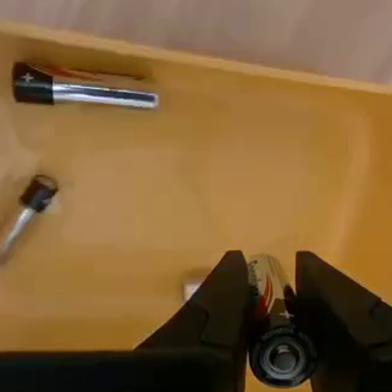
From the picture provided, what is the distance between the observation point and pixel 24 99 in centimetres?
15.4

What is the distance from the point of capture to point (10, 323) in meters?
0.195

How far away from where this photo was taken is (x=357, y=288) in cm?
7.8

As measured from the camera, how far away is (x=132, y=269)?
196 millimetres

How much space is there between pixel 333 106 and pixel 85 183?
0.119 metres

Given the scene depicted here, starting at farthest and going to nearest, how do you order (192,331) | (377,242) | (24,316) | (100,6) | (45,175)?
(377,242) → (24,316) → (45,175) → (100,6) → (192,331)

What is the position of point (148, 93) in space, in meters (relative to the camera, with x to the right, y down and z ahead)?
(-0.019, -0.041, 0.162)

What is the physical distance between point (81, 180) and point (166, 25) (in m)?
0.073

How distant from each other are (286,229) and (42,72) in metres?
0.133

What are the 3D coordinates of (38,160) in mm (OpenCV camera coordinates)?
(-63, -14, 167)

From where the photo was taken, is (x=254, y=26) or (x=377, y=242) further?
(x=377, y=242)

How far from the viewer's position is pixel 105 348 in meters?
0.213

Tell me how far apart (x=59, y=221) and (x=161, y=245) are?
48 millimetres

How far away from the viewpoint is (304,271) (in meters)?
0.088

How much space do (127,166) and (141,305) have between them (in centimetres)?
7.5

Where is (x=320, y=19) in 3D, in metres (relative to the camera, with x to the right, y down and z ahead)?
(0.054, -0.076, 0.166)

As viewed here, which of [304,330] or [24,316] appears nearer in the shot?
[304,330]

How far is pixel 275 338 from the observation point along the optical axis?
0.074m

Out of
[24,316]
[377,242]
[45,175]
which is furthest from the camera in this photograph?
[377,242]

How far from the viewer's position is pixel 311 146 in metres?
0.189

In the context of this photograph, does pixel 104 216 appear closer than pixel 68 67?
No

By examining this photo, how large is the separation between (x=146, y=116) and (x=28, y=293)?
10.0cm

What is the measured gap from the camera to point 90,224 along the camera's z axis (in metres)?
0.183
